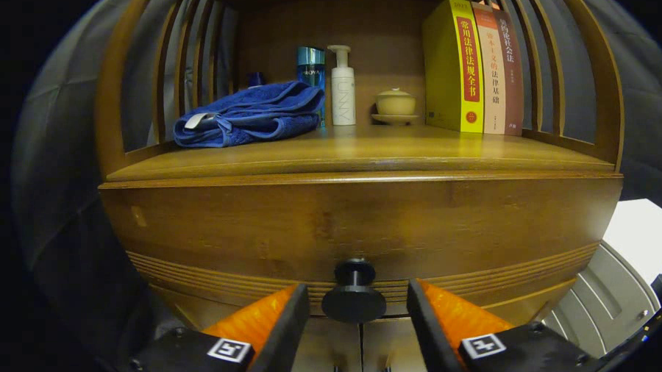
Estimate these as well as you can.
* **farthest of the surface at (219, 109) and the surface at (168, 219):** The surface at (219, 109)
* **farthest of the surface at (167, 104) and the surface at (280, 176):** The surface at (167, 104)
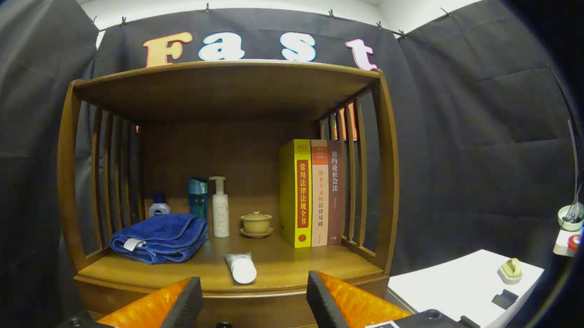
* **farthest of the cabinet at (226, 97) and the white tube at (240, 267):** The cabinet
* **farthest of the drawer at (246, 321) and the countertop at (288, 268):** The countertop
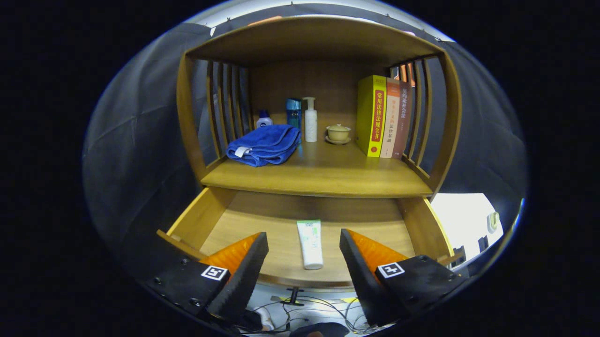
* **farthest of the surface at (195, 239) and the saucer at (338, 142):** The saucer at (338, 142)
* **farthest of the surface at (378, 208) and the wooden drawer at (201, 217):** The surface at (378, 208)
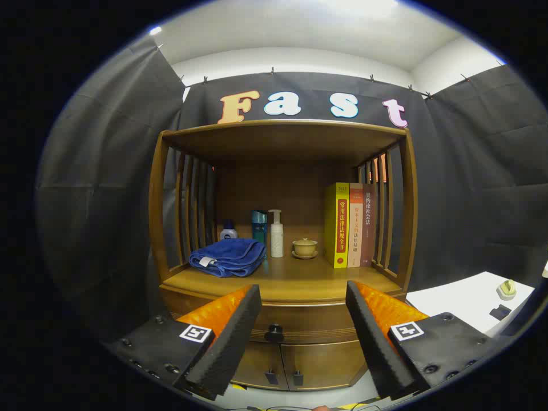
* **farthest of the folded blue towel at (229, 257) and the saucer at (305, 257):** The saucer
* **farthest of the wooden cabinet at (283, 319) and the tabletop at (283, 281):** The tabletop
